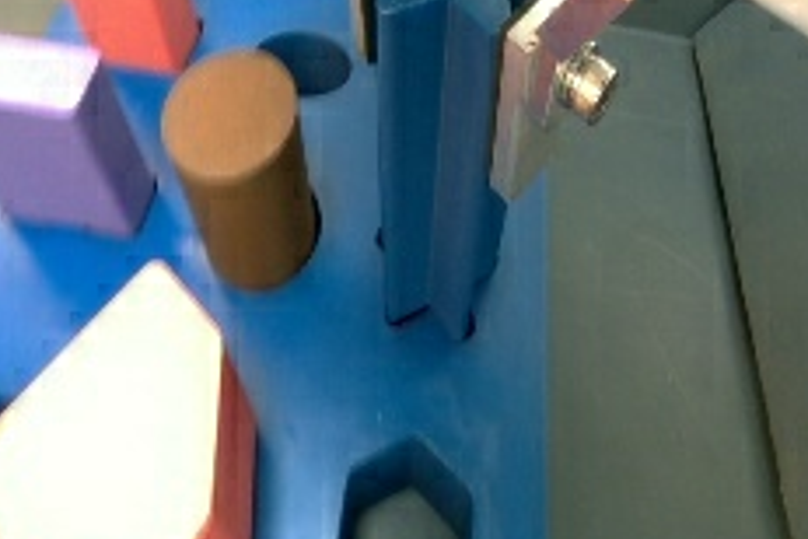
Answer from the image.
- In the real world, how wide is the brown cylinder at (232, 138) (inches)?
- ~1.3 in.
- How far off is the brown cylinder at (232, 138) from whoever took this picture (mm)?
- ~161 mm.
